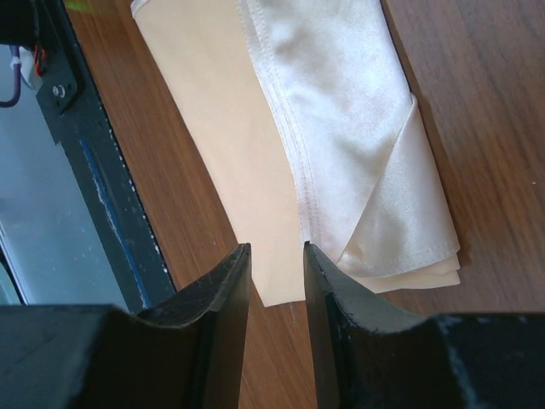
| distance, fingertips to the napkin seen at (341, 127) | 87 mm |
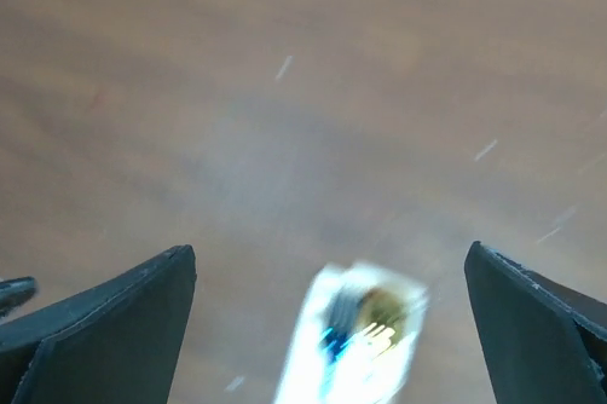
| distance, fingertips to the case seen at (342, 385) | 250 mm |
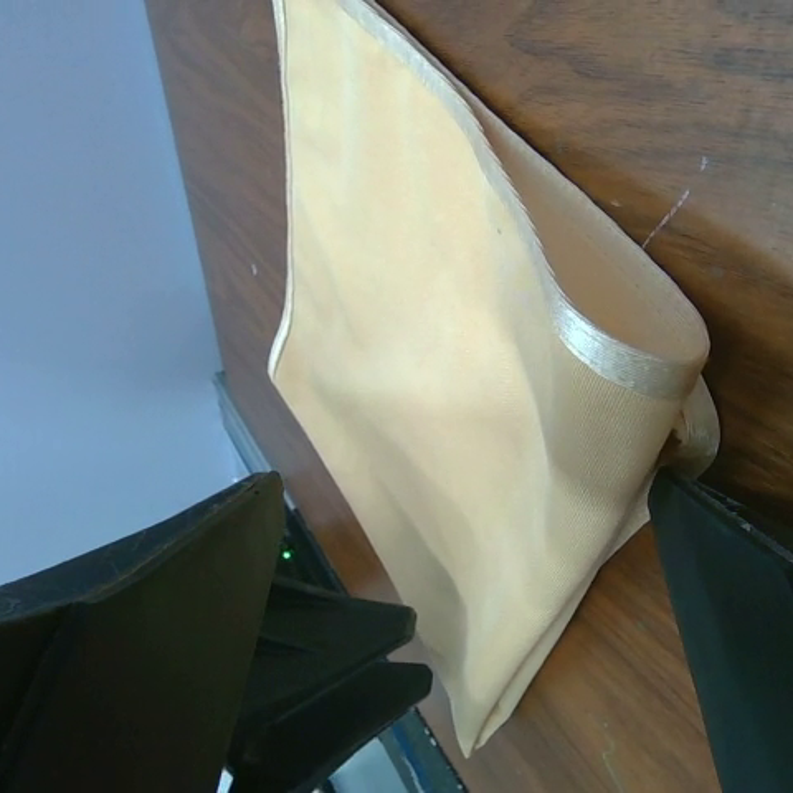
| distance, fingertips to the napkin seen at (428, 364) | 95 mm |
